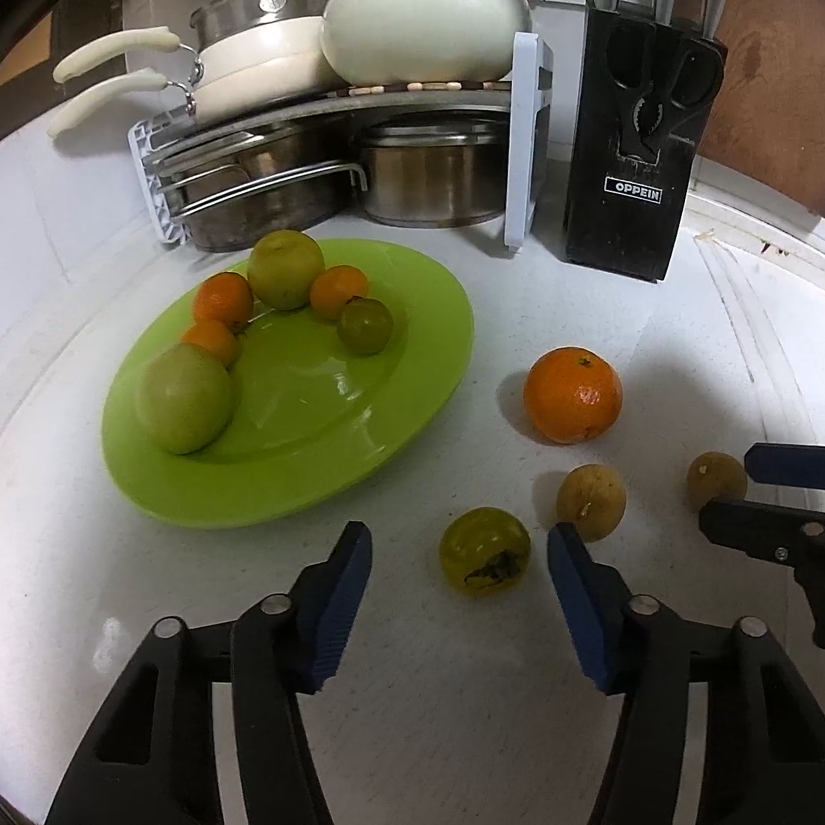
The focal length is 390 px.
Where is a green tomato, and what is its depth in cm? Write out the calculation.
Location: (486, 547)
Edges: (441, 564), (528, 535)
Size in pixels = sqrt((528 - 441)^2 + (564 - 535)^2) = 92 px
Physical size: about 2.9 cm
Distance = focal length * physical size / size in pixels = 390 * 2.9 / 92 = 12.3 cm
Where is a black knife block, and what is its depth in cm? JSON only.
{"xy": [624, 203], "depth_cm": 22.4}
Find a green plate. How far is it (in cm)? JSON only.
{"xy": [320, 415], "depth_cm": 17.1}
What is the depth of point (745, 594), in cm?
12.1
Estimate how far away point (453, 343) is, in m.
0.18
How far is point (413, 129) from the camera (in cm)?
23.4
